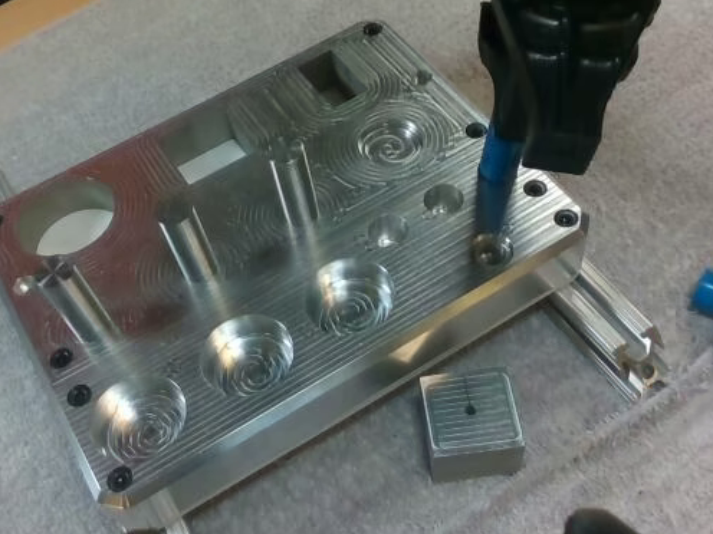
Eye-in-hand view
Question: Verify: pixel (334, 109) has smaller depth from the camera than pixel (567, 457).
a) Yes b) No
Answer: b

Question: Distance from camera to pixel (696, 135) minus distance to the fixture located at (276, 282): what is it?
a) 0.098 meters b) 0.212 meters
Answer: a

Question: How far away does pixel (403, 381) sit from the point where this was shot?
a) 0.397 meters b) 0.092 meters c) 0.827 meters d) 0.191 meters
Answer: a

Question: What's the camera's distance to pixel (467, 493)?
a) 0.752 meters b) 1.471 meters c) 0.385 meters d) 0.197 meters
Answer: c

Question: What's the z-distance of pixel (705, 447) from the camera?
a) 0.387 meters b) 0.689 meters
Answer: a

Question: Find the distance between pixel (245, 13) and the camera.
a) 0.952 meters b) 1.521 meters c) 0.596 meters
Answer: c

